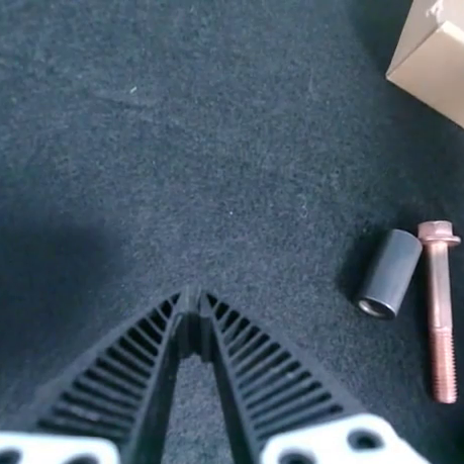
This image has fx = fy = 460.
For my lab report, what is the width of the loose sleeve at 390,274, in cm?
1.6
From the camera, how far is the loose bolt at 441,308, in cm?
18.4
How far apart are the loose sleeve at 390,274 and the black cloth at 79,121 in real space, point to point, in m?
0.130
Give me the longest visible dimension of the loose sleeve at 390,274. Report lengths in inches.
1.5
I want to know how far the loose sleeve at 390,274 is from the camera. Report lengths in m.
0.178
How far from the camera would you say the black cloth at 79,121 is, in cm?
16.8
